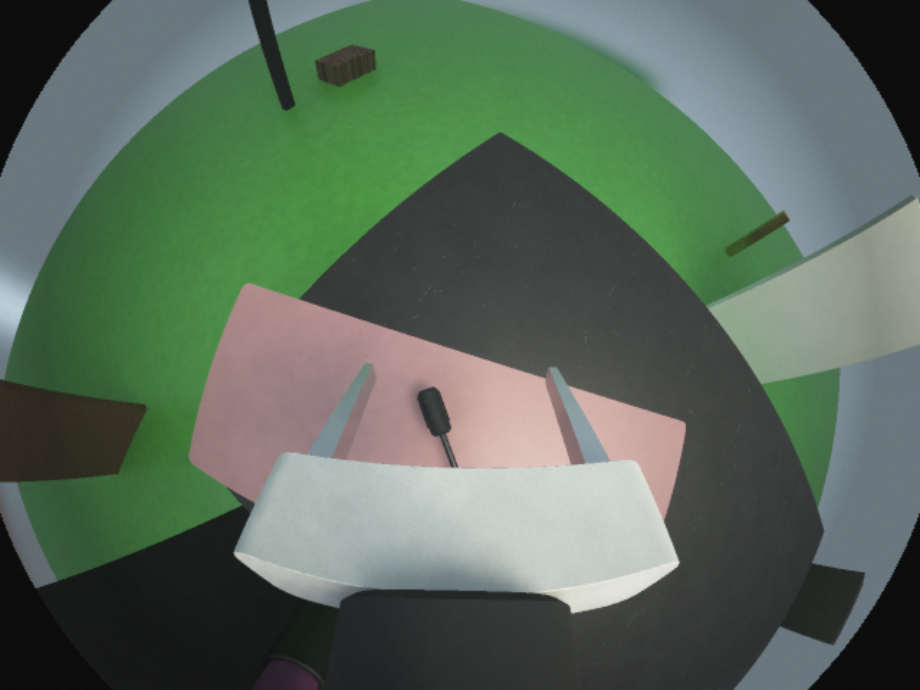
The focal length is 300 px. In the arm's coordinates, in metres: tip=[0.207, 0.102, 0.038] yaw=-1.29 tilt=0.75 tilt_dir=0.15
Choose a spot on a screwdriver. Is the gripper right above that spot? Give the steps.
Screwdriver: pixel (437, 419)
Where the gripper would land if it went straight down: (446, 388)
Gap right in the picture: about -0.009 m
Gap up in the picture: about -0.031 m
Picture right, in the arm's axes = (cos(yaw), sin(yaw)) = (cos(-1.29), sin(-1.29)) = (0.277, -0.961)
Picture up, in the arm's axes = (-sin(yaw), cos(yaw)) = (0.961, 0.277)
Move = gap right * picture right + gap up * picture up = -0.009 * (0.277, -0.961) + (-0.031) * (0.961, 0.277) = (-0.032, 0.000) m
Goal = tip + move = (0.207, 0.102) + (-0.032, 0.000) = (0.175, 0.102) m
Length of the move = sqrt((-0.032)^2 + 0.000^2) = 0.032 m
Lined up (within 0.02 m)? 0.032 >= 0.02, so no
